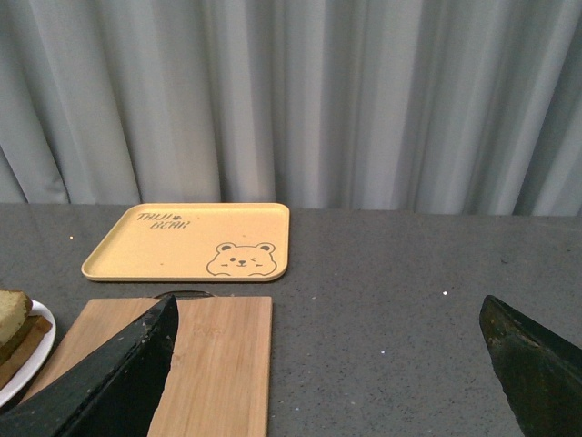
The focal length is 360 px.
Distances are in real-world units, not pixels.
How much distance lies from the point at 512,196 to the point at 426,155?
0.184 m

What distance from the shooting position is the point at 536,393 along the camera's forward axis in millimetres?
79

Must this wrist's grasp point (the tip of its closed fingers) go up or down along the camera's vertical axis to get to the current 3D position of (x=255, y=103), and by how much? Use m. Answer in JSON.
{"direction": "up", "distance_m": 0.231}

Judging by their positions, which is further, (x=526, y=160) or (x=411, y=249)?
(x=526, y=160)

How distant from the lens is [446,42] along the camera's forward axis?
598 millimetres

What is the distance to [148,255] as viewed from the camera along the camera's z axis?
59.0cm

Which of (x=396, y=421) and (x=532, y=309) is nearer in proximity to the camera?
(x=396, y=421)

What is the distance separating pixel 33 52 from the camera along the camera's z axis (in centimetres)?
60.2

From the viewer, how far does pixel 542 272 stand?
0.544 meters

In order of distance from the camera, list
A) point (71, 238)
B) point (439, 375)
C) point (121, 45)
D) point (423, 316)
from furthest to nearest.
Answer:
point (71, 238), point (121, 45), point (423, 316), point (439, 375)

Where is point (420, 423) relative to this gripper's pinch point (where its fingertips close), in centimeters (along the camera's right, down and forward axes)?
(11.6, 17.0, 24.4)

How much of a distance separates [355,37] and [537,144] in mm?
392

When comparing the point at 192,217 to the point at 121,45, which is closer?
the point at 121,45

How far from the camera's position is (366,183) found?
71.3 cm

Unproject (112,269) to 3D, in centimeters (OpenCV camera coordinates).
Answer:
(-27.7, 7.1, 55.7)

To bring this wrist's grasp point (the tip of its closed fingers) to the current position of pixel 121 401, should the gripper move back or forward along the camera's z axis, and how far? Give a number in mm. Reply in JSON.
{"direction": "back", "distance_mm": 28}

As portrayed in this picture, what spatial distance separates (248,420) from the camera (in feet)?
1.100

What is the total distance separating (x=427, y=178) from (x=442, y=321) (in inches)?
13.70

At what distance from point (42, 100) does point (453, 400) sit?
0.788 metres

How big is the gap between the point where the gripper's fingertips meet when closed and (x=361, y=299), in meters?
0.409

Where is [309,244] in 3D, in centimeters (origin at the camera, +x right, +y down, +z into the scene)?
(3.1, 3.6, 61.5)

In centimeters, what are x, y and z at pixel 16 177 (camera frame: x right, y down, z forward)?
(-54.5, -9.1, 71.2)

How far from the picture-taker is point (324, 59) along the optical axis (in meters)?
0.595

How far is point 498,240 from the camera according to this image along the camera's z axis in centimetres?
61.9

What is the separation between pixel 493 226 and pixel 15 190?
37.20 inches

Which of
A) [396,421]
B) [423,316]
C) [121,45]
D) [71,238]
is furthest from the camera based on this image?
[71,238]

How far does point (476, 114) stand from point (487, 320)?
63.4cm
